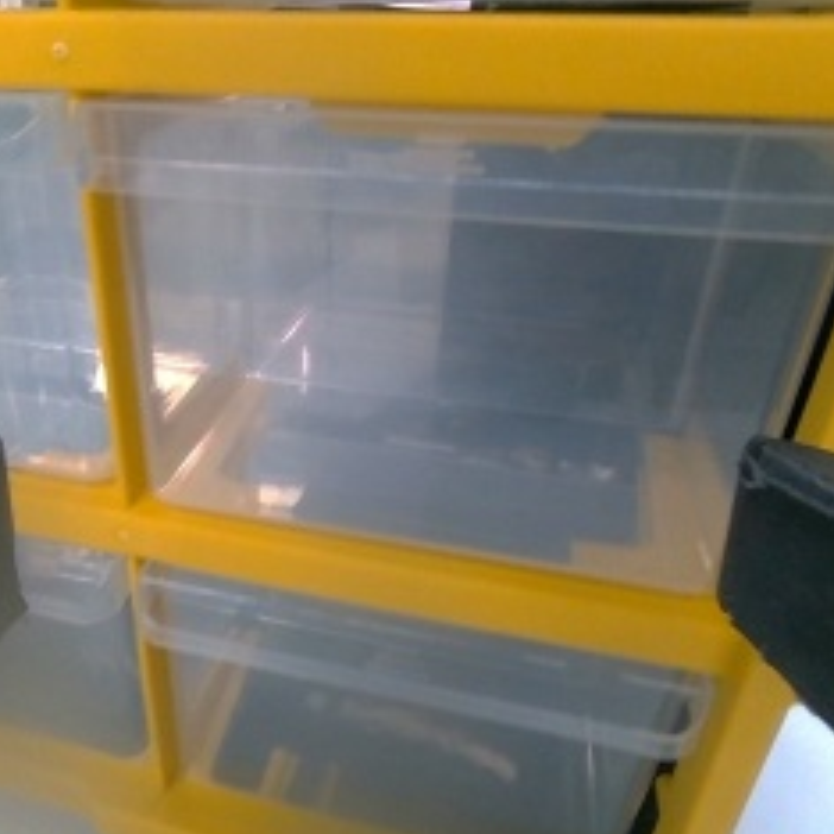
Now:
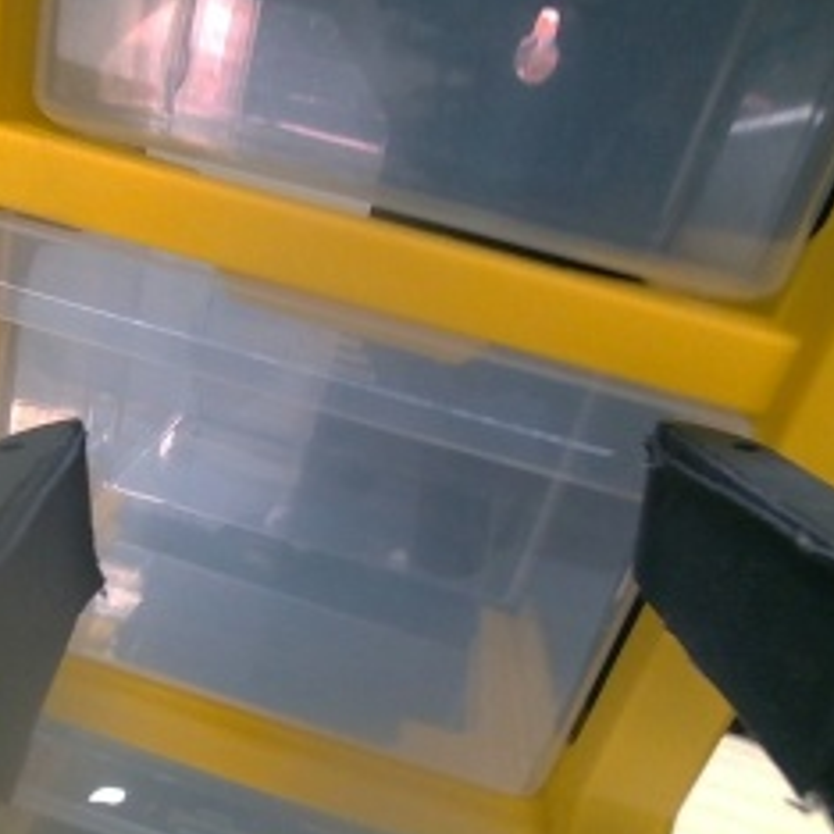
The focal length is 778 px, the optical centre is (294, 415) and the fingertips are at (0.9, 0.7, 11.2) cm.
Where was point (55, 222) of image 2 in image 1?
[151, 94]
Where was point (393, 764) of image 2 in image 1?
[571, 580]
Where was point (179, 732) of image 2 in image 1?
[360, 576]
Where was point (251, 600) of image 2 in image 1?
[408, 463]
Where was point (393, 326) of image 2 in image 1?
[492, 118]
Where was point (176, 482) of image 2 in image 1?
[318, 365]
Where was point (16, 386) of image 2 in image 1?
[146, 266]
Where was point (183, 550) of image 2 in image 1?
[332, 429]
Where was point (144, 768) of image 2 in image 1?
[331, 614]
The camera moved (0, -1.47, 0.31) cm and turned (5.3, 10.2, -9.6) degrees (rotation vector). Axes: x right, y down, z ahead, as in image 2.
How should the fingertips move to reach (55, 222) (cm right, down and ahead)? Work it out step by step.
Match in image 1: (151, 94)
Lens distortion: small
With the camera's turn undone = (151, 94) rotated by (-5.3, -10.2, 9.6) degrees = (61, 133)
Parallax in y = 133 - 222 = -89 px
Pixels from centre = 133 - 415 = -282 px
Depth = (focal length × move down - pixels from centre × move ahead) / parallax = (778 × (-1.47) - (-282) × 0.31) / (-89) = (-1143.66 - (-87.42)) / (-89) = -1056.24 / (-89) = 11.9 cm
Right of the camera = (x - centre x) × depth / focal length = (55 - 294) × 11.9 / 778 = -3.7 cm
Down from the camera = (y - centre y) × depth / focal length = (222 - 415) × 11.9 / 778 = -3.0 cm
From the fingertips = (right, down, depth) - fingertips = (-3.7, -3.0, 11.9) - (0.9, 0.7, 11.2) = (-4.6, -3.7, 0.7) cm
If I closed now, would that point be between the fingertips? no
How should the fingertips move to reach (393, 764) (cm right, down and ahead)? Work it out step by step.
Match in image 1: (571, 580)
Lens distortion: small
With the camera's turn undone = (571, 580) rotated by (-5.3, -10.2, 9.6) degrees = (392, 680)
Parallax in y = 680 - 764 = -84 px
Pixels from centre = 680 - 415 = 265 px
Depth = (focal length × move down - pixels from centre × move ahead) / parallax = (778 × (-1.47) - 265 × 0.31) / (-84) = (-1143.66 - 82.15) / (-84) = -1225.81 / (-84) = 14.6 cm
Right of the camera = (x - centre x) × depth / focal length = (393 - 294) × 14.6 / 778 = 1.9 cm
Down from the camera = (y - centre y) × depth / focal length = (764 - 415) × 14.6 / 778 = 6.5 cm
From the fingertips = (right, down, depth) - fingertips = (1.9, 6.5, 14.6) - (0.9, 0.7, 11.2) = (1.0, 5.8, 3.4) cm
If I closed now, would that point be between the fingertips? no
